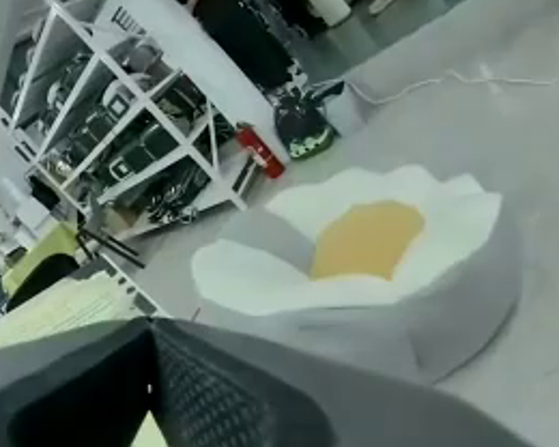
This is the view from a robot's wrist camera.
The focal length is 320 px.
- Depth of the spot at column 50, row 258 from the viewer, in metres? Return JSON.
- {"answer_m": 1.25}
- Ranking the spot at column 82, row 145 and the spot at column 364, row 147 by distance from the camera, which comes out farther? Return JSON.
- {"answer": "spot at column 82, row 145"}
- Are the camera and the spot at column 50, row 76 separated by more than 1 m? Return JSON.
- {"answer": true}
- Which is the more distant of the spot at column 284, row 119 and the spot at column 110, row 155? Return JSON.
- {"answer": "spot at column 110, row 155"}
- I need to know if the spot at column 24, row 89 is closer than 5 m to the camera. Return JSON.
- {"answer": true}
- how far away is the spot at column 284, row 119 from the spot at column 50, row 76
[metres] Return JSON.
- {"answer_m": 2.18}
